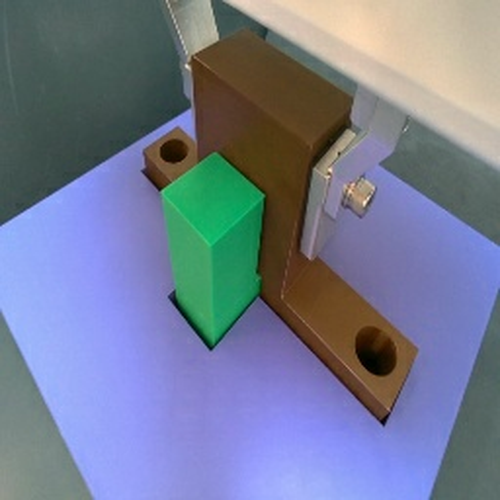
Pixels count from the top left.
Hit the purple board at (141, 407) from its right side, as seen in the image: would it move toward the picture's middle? no
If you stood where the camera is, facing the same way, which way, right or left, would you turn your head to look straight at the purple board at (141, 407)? left
